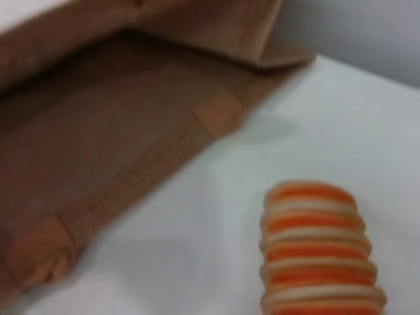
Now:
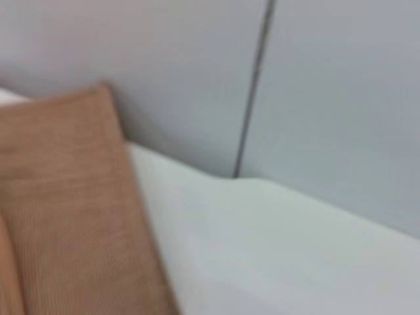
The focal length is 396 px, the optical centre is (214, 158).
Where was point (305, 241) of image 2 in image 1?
out of view
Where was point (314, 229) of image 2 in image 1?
out of view
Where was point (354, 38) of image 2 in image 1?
out of view
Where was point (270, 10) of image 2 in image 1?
out of view
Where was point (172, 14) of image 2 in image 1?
out of view
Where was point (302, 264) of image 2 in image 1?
out of view
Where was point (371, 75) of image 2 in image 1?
out of view
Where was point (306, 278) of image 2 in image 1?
out of view
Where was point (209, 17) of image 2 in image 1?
out of view
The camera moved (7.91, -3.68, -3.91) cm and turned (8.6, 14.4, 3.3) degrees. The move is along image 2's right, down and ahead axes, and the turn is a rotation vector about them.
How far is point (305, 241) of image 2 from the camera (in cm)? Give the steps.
In image 1: out of view, so can't triangulate
Estimated depth ≈ 40.5 cm
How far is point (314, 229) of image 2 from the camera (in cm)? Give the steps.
In image 1: out of view, so can't triangulate
Estimated depth ≈ 41.4 cm
